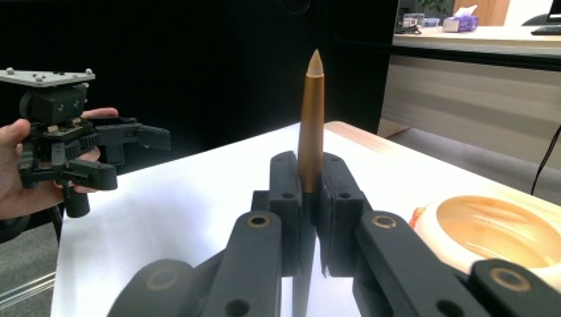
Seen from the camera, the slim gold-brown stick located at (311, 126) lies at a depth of nine centimetres.
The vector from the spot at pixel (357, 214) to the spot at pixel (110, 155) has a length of thirty-five centimetres.
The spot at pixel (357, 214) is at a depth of eight centimetres.
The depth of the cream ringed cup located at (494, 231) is twenty-four centimetres.
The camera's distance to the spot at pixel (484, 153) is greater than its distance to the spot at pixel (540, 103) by forty-two centimetres.
